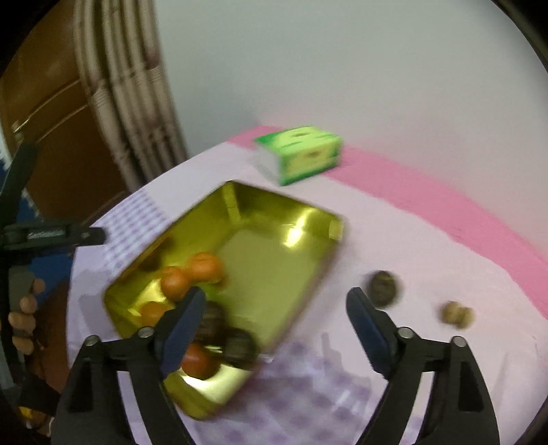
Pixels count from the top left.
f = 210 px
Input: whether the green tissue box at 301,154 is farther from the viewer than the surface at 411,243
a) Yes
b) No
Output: a
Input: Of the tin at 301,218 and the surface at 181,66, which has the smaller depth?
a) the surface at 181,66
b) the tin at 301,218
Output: b
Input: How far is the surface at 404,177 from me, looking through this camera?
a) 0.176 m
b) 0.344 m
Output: b
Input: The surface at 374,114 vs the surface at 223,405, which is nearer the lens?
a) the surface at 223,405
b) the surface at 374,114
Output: a
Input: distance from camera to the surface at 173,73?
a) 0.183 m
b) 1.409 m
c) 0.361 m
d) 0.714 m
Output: d
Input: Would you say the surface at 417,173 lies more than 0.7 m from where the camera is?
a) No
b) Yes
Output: a
